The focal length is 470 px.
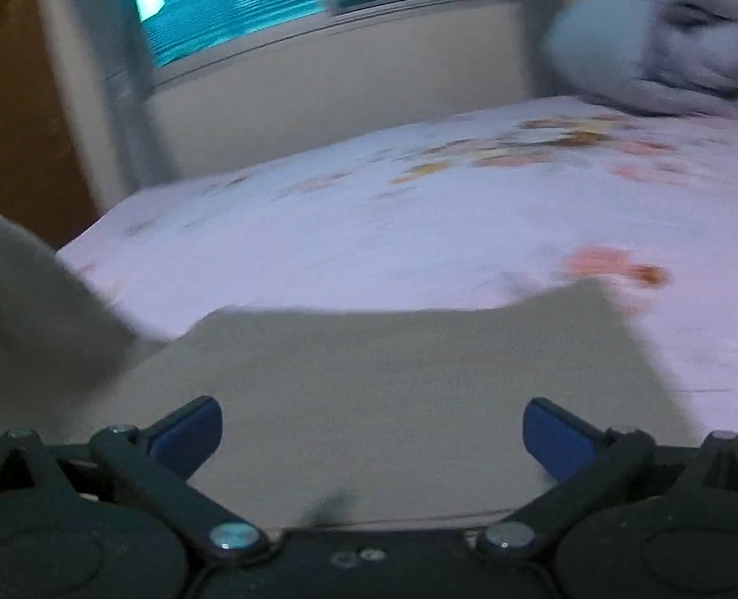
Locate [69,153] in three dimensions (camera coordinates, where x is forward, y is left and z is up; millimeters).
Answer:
(1763, 1378, 666)

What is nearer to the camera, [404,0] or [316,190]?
[316,190]

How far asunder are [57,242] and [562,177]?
2.271m

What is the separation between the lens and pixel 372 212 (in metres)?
0.599

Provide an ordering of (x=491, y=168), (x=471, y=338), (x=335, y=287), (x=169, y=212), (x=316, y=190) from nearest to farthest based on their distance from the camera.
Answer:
(x=471, y=338), (x=335, y=287), (x=491, y=168), (x=316, y=190), (x=169, y=212)

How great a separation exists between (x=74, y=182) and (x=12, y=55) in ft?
2.543

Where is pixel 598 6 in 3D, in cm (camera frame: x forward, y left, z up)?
(86.6, -55.0, 70.6)

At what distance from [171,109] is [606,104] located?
1638 millimetres

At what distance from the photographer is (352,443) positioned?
215 mm

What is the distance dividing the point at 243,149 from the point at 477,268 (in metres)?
1.637

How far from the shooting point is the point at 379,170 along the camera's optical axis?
0.813 meters

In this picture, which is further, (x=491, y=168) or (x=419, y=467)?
(x=491, y=168)

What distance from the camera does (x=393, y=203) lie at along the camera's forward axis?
2.019ft

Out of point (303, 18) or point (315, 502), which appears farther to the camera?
point (303, 18)

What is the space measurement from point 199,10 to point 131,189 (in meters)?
0.831

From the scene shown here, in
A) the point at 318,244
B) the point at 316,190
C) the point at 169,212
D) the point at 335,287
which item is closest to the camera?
the point at 335,287

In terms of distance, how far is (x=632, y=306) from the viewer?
28.4 cm

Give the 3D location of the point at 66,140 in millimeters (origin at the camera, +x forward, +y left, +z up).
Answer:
(1737, 1390, 725)

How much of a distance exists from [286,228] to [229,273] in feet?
0.427

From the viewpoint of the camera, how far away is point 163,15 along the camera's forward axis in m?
1.643

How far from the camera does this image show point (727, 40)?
663mm

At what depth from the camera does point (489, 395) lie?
223 millimetres

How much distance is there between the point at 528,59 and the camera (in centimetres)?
162.4
